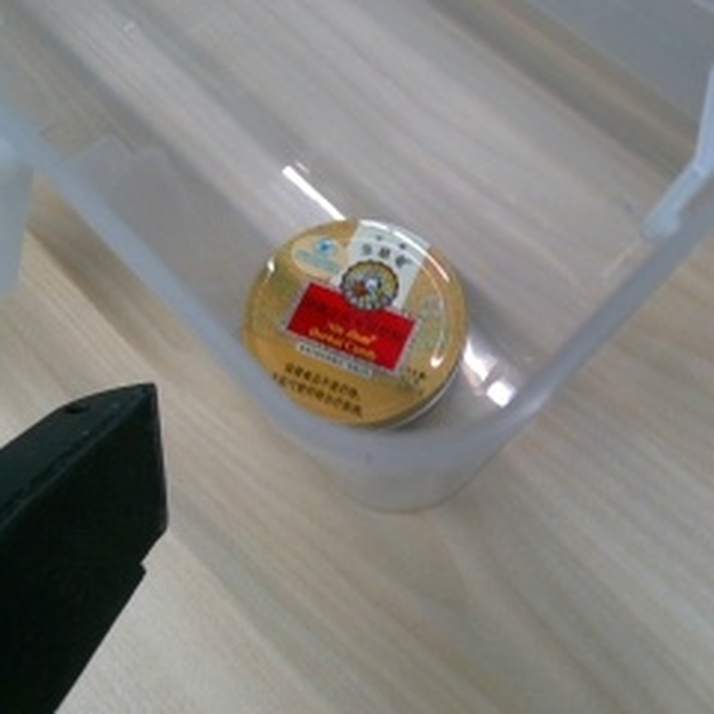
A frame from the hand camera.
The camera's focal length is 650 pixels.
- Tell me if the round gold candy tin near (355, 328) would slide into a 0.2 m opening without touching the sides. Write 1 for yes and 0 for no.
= 1
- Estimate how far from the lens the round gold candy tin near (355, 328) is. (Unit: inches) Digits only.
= 8.0
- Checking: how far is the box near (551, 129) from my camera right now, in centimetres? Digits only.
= 26.1
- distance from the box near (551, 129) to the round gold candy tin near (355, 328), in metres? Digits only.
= 0.125
